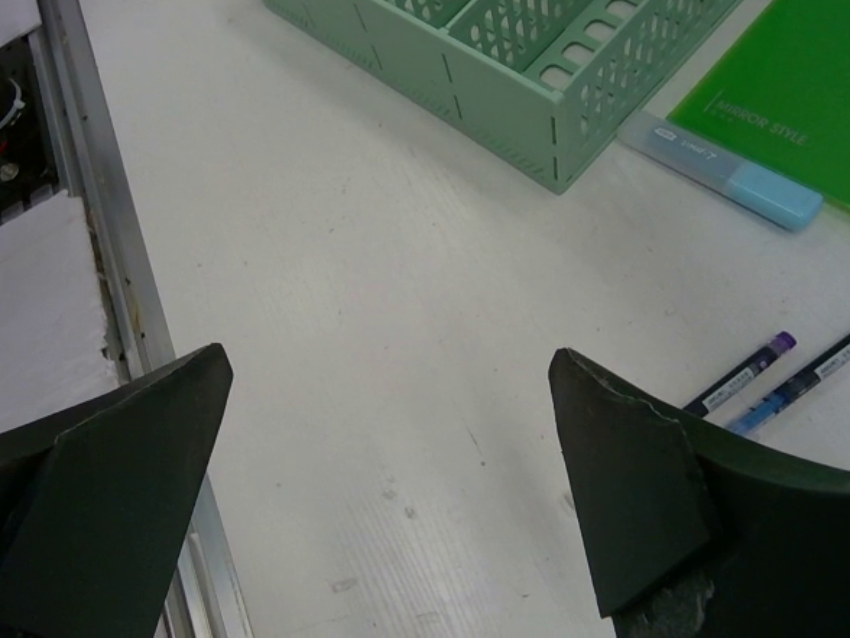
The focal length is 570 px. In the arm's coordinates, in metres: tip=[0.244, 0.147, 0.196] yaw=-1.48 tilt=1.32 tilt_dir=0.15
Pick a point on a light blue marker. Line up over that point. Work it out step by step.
Light blue marker: at (723, 167)
Where the gripper would land: (476, 462)
Error right in the image ~ 0.151 m
Error up in the image ~ 0.155 m
Image right, in the arm's axes = (cos(yaw), sin(yaw)) = (cos(-1.48), sin(-1.48)) = (0.091, -0.996)
Image up, in the arm's axes = (-sin(yaw), cos(yaw)) = (0.996, 0.091)
Move = error right * image right + error up * image up = 0.151 * (0.091, -0.996) + 0.155 * (0.996, 0.091) = (0.168, -0.136) m
Target = tip + move = (0.244, 0.147) + (0.168, -0.136) = (0.412, 0.011) m
Distance to move = sqrt(0.168**2 + (-0.136)**2) = 0.216 m
Lined up before the move (within 0.02 m)? 0.216 >= 0.02, so no
